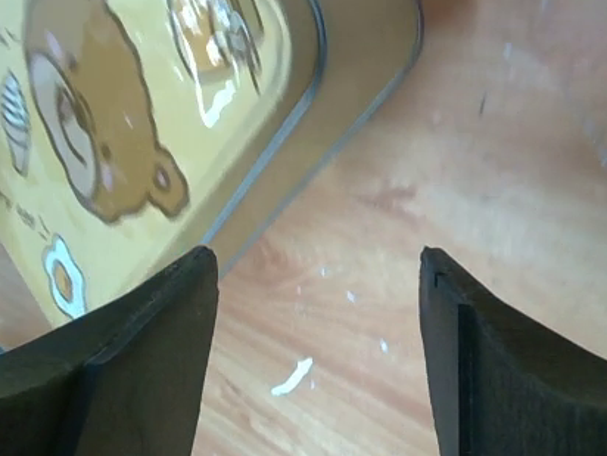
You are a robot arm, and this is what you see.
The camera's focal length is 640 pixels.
Question: Depth difference? pixel (430, 164) vs. pixel (514, 6).
A) 6.9cm B) 3.3cm
Answer: B

Question: Depth difference? pixel (251, 316) vs. pixel (295, 21).
A) 13.6cm B) 4.2cm C) 9.2cm D) 6.2cm
Answer: A

Question: Depth difference? pixel (285, 275) vs. pixel (252, 49).
A) 44.3cm B) 90.1cm C) 21.8cm D) 10.7cm
Answer: D

Question: Can you tell how far pixel (310, 98) is from the camera?
A) 15.4cm B) 27.7cm
Answer: A

Question: Checking: how far is pixel (295, 21) from pixel (285, 275)?
A) 22.1cm B) 13.1cm
Answer: B

Question: Can you measure pixel (514, 6) to pixel (252, 49)?
A) 7.3cm B) 13.5cm
Answer: A

